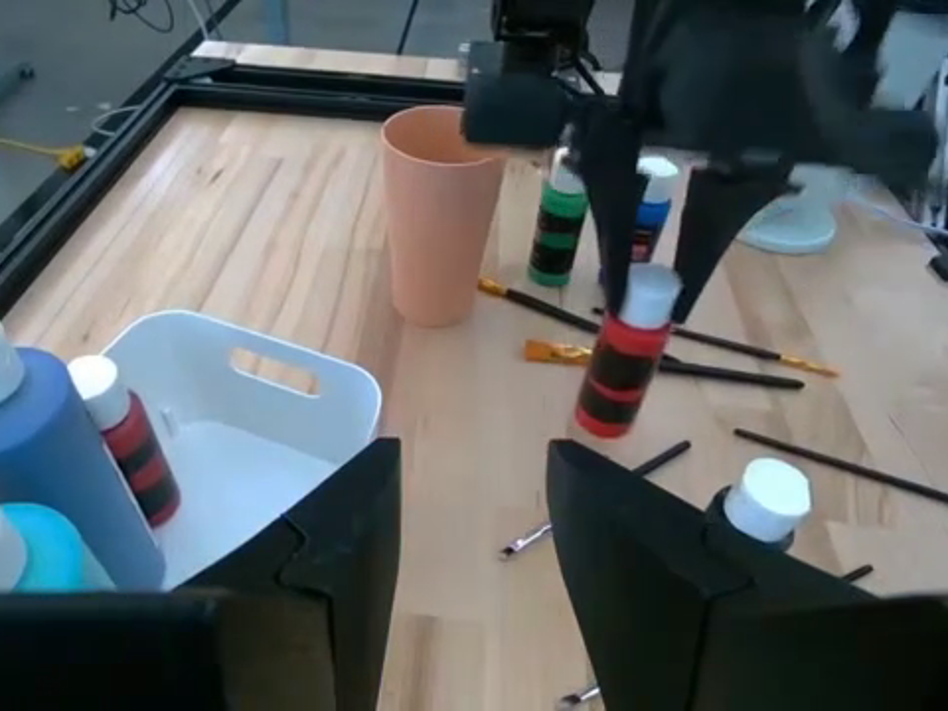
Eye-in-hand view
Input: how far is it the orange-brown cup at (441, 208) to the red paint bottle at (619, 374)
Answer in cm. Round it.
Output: 14 cm
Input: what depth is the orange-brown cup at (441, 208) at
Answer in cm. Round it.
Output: 38 cm
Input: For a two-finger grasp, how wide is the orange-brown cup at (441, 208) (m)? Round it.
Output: 0.07 m
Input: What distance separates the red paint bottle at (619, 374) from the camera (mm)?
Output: 325 mm
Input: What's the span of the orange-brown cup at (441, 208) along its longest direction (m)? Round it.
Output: 0.14 m
